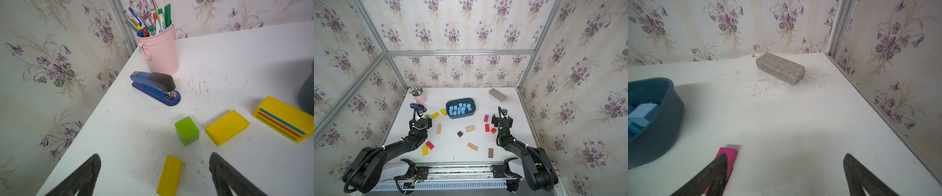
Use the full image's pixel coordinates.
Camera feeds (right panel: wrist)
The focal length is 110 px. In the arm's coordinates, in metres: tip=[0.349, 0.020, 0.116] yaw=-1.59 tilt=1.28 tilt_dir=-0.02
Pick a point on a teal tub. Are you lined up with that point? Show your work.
Teal tub: pixel (662, 136)
Going straight down, the gripper lands at: (785, 187)
Offset right in the image ≈ -0.209 m
Offset up in the image ≈ 0.057 m
Image right, in the arm's axes = (cos(yaw), sin(yaw)) = (cos(-1.59), sin(-1.59)) = (-0.019, -1.000)
Image up, in the arm's axes = (-sin(yaw), cos(yaw)) = (1.000, -0.019)
Move = offset right * image right + offset up * image up = -0.209 * (-0.019, -1.000) + 0.057 * (1.000, -0.019) = (0.061, 0.208) m
New position = tip + move = (0.349, 0.020) + (0.061, 0.208) = (0.410, 0.228) m
Distance to move = sqrt(0.061^2 + 0.208^2) = 0.217 m
Lined up (within 0.02 m)? 0.217 >= 0.02, so no
